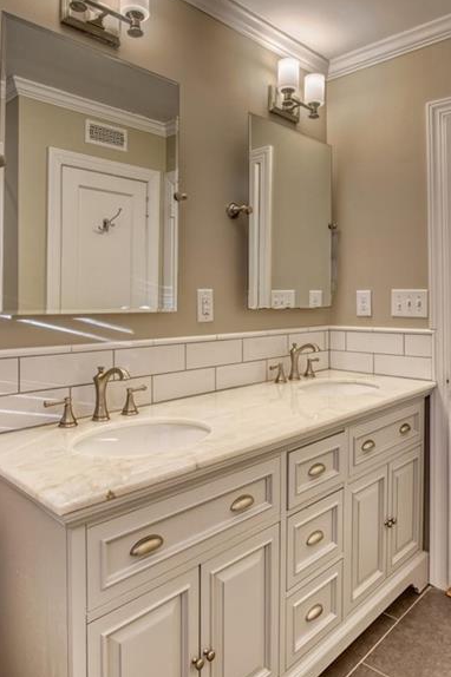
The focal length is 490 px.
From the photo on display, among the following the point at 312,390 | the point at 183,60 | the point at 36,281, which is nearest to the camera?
the point at 36,281

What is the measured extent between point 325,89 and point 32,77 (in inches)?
60.1

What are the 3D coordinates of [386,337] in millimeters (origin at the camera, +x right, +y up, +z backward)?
(744, 6, -2255)

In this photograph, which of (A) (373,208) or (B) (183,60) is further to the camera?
(A) (373,208)

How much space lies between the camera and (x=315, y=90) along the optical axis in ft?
6.95

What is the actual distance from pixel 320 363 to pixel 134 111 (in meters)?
1.42

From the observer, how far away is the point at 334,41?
2138 millimetres

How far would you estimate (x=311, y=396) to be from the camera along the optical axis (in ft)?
6.10

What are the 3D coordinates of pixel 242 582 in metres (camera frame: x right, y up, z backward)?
(0.05, -0.62, -1.33)

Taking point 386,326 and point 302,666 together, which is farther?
point 386,326

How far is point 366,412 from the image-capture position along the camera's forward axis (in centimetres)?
167

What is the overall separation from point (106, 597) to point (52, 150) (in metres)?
1.16

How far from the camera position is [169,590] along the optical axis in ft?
3.78

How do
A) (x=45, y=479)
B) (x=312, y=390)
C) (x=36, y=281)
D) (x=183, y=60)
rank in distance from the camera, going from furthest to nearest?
(x=312, y=390) > (x=183, y=60) > (x=36, y=281) > (x=45, y=479)

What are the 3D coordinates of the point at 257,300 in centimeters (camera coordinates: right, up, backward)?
(14, 17, -207)

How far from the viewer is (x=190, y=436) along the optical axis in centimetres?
153

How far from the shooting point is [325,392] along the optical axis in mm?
2160

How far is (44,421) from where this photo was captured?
147 centimetres

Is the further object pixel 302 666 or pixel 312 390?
pixel 312 390

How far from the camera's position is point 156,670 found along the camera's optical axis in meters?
1.15

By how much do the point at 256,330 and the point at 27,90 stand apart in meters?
1.22

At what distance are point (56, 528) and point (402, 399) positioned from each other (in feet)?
4.34

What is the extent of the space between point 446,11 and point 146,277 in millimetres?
1638
